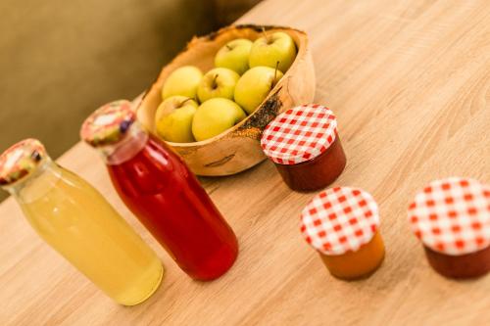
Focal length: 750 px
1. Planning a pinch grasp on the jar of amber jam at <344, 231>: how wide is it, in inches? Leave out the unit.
2.8
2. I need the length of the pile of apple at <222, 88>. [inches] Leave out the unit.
7.9
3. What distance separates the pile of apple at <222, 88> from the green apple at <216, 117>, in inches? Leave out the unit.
2.4
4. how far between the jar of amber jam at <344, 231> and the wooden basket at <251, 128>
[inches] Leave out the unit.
7.8
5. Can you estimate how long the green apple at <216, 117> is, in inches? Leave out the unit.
2.5
